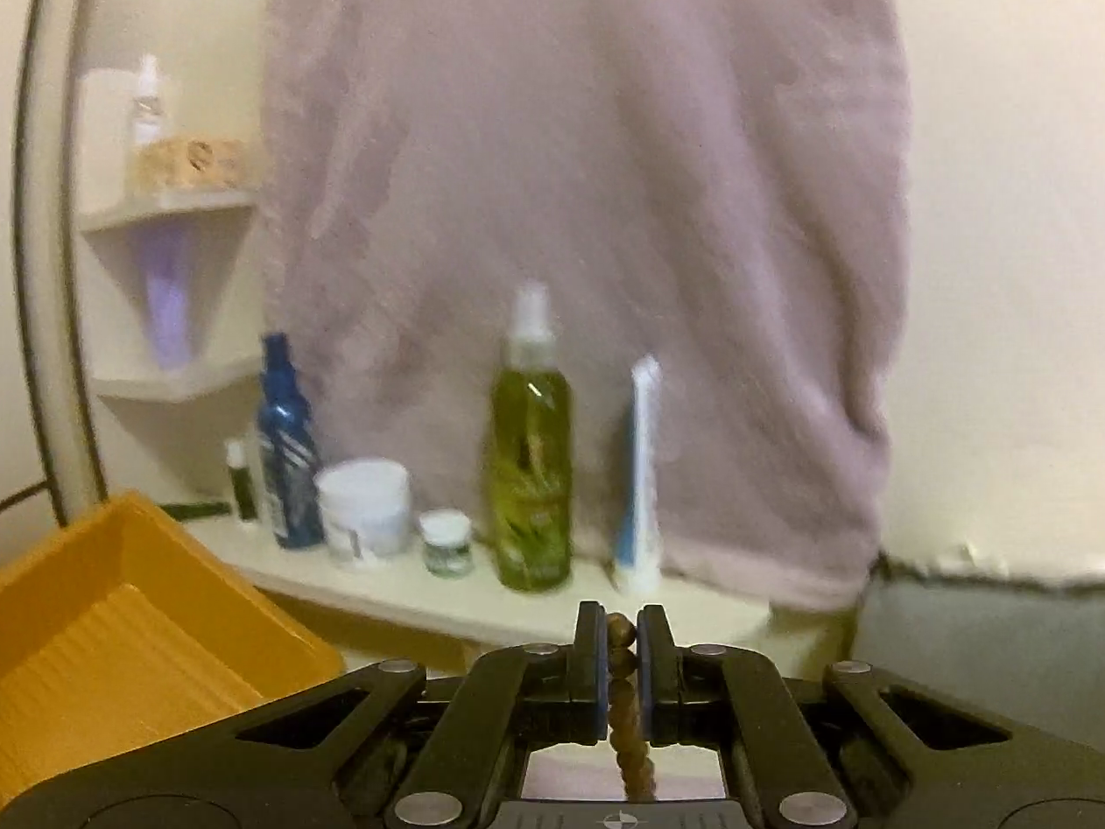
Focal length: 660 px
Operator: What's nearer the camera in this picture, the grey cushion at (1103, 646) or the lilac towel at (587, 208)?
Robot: grey cushion
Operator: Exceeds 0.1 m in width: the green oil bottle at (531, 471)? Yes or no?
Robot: No
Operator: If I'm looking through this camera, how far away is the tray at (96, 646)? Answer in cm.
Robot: 31.8
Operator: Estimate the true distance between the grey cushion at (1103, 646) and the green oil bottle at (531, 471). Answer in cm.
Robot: 29.9
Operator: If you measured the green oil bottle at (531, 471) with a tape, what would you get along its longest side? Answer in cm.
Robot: 17.9
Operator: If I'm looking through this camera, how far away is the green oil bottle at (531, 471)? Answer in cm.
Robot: 36.5
